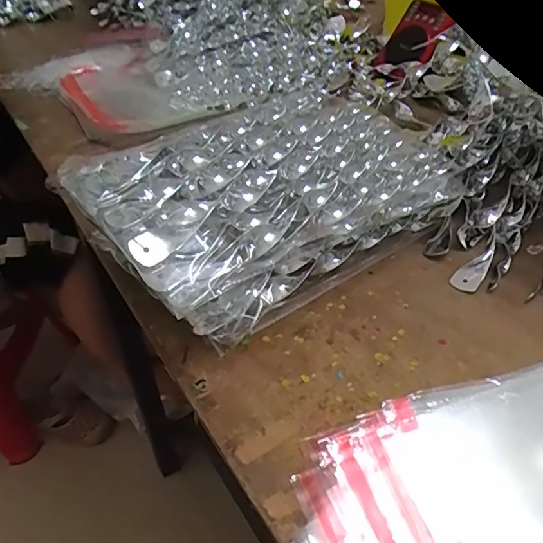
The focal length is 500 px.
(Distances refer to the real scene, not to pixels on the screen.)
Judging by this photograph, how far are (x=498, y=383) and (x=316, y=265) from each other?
0.568ft

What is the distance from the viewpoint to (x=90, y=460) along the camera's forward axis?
109.5 centimetres

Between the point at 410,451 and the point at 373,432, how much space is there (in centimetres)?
2.5

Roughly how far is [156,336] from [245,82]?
1.593ft

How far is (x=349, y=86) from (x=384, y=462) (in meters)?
0.58

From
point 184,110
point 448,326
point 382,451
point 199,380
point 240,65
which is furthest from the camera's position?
point 240,65

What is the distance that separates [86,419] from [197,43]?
31.15 inches

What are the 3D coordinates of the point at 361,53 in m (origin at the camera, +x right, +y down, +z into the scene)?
(0.148, -0.356, 0.821)

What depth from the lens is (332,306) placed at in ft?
1.43

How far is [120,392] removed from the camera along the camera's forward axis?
1029 millimetres

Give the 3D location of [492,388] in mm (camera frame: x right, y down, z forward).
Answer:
(155, 82, 352)

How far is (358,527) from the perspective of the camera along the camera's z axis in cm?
29.2

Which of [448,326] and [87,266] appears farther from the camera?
[87,266]

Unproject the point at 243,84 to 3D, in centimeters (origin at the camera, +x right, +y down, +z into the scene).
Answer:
(-4.2, -28.0, 75.3)

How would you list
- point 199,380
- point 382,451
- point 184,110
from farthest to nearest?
point 184,110
point 199,380
point 382,451

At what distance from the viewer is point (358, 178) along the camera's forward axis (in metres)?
0.43

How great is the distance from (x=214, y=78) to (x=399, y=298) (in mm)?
511

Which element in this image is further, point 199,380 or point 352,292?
point 352,292

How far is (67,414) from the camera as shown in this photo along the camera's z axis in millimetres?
1080

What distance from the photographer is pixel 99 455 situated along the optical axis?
109.6 centimetres

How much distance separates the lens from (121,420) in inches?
42.70

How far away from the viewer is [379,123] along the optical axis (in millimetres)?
483

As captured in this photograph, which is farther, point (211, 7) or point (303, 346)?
point (211, 7)
